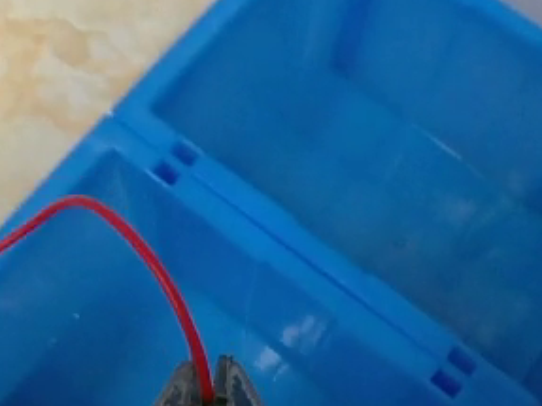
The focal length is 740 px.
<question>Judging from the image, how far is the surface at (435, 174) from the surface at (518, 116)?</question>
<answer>around 0.064 m</answer>
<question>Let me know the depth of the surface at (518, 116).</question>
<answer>around 0.371 m</answer>
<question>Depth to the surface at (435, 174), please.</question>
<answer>around 0.423 m</answer>
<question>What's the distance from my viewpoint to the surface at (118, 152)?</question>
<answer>around 0.298 m</answer>
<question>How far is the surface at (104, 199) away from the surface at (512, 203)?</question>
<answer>around 0.228 m</answer>
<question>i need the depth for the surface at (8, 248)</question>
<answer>around 0.279 m</answer>
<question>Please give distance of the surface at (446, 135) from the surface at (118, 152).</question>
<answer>around 0.199 m</answer>
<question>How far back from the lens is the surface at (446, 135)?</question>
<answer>around 0.419 m</answer>
